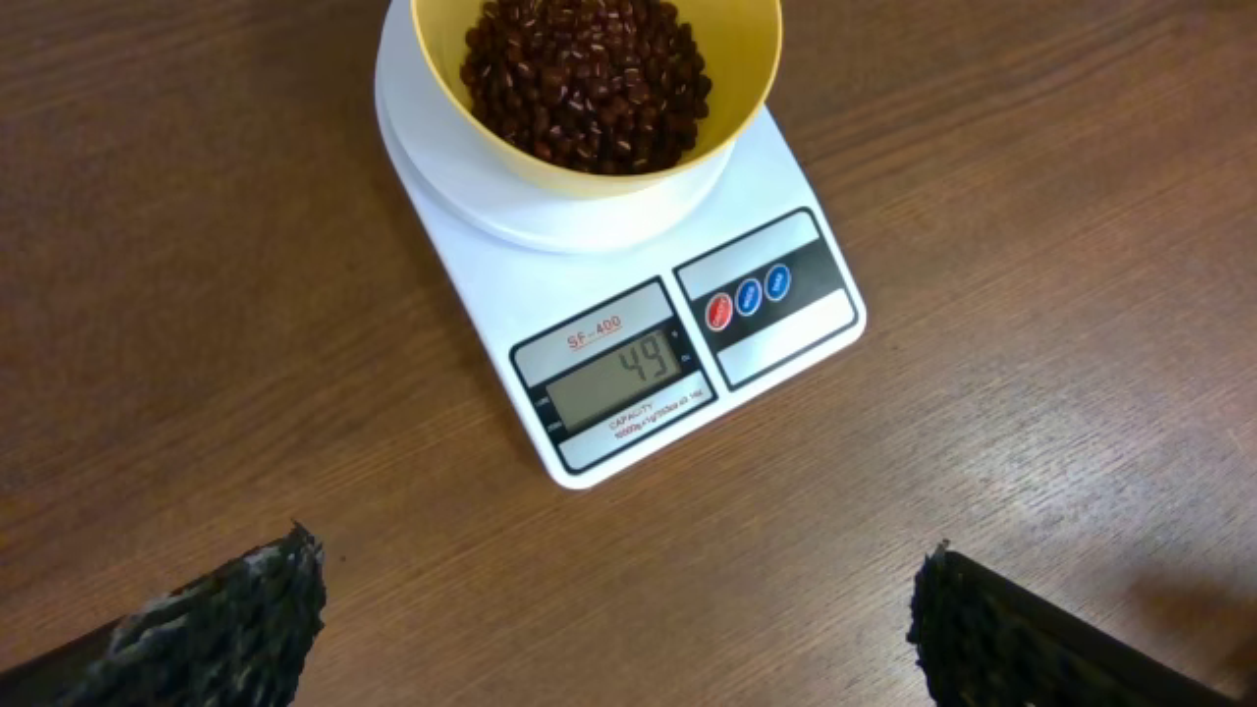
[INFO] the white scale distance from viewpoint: 25.7 cm
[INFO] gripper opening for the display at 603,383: 2.0 cm
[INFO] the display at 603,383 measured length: 5.2 cm
